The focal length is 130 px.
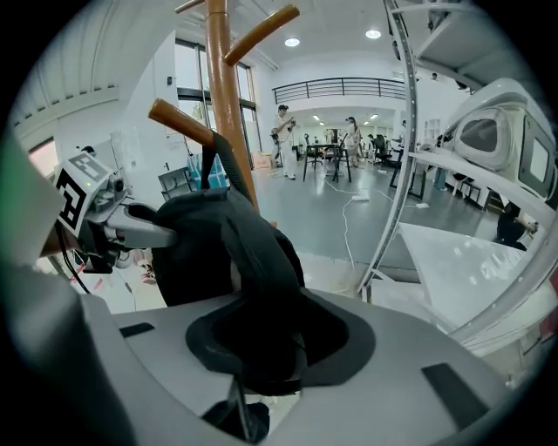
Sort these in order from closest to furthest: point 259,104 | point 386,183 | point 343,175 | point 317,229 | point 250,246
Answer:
point 250,246 → point 317,229 → point 386,183 → point 343,175 → point 259,104

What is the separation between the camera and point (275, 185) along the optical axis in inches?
105.16

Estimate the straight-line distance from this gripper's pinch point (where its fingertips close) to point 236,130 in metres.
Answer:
0.171

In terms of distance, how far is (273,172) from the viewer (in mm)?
3839

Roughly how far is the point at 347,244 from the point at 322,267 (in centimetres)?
29.2

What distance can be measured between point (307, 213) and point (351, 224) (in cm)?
51.2

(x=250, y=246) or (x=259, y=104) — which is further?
(x=259, y=104)

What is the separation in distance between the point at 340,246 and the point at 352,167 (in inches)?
142.83

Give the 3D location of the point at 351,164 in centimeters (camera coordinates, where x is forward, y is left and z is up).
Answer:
(353.5, -212.5, 181.5)

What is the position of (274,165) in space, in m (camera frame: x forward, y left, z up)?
(4.609, 0.283, 2.167)

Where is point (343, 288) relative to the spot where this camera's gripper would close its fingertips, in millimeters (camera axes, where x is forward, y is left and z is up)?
(879, -521, -495)

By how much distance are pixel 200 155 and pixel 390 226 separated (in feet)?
8.534

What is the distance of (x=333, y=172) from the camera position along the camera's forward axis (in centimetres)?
315.6

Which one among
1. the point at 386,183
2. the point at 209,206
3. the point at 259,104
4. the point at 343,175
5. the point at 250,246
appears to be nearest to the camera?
the point at 250,246

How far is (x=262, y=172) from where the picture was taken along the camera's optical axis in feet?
13.767

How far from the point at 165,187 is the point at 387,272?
3165 mm

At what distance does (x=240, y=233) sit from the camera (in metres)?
0.098

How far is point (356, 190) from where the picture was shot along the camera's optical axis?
1.983m

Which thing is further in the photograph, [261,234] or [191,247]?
[191,247]

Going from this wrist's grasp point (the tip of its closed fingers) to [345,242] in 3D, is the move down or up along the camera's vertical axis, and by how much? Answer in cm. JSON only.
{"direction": "down", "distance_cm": 10.5}

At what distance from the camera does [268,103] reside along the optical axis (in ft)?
13.268

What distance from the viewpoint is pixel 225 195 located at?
4.72 inches

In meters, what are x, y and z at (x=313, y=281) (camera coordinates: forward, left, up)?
(1.061, -0.271, -0.499)

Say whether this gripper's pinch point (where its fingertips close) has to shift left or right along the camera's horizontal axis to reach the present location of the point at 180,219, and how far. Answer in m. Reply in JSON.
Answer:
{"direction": "left", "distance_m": 0.111}

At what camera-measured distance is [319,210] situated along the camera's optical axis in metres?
1.560

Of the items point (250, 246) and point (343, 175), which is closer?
point (250, 246)

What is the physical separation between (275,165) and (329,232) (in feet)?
13.681
